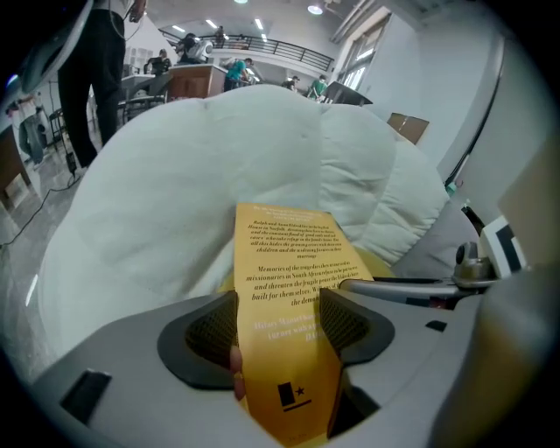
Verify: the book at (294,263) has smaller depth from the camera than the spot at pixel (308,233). Yep
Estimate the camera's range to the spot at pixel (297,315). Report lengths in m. Approx. 0.089 m
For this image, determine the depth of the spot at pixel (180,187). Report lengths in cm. Approx. 11.2 cm
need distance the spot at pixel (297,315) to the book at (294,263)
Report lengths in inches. Approx. 2.1 in
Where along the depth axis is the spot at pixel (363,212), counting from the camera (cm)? Approx. 27.2 cm
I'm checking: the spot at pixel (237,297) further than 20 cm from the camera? Nope
